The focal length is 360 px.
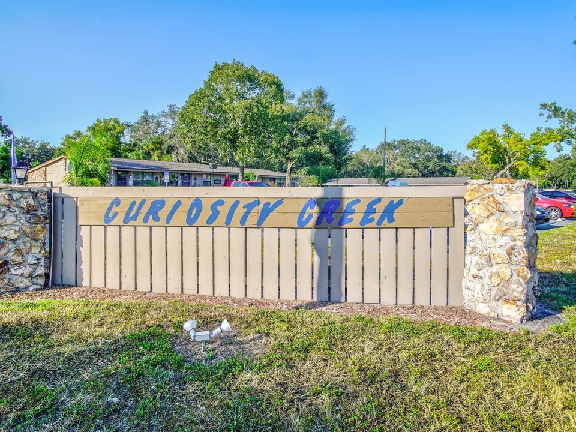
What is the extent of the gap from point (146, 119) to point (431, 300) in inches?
2070

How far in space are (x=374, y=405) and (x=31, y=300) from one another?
3.99m

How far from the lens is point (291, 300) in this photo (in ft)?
13.8

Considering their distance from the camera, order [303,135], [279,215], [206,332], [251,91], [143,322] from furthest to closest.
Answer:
[303,135], [251,91], [279,215], [143,322], [206,332]

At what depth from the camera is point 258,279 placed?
4.28 meters

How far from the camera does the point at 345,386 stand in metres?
2.40

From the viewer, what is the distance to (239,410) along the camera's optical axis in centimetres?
218

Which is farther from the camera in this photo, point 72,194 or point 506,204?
point 72,194

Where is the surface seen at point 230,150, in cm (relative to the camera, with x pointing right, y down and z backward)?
(-451, -514, -2841)

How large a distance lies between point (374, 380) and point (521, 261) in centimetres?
208

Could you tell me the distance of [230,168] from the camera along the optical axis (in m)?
39.4

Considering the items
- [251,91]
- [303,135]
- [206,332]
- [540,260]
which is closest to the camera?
[206,332]

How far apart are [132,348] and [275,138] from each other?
91.2ft

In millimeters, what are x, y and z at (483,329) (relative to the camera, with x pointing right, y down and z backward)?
(1819, 1048, -3302)

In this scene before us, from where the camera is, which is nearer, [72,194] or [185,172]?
[72,194]

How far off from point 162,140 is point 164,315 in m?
40.8

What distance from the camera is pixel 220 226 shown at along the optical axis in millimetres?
4327

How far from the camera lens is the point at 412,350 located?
9.41 ft

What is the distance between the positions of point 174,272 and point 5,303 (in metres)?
1.76

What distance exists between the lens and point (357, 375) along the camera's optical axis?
8.25ft

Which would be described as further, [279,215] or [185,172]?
[185,172]

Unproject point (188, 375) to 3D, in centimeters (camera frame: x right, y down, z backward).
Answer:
(-69, 111, -254)

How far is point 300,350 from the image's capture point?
2.90 m
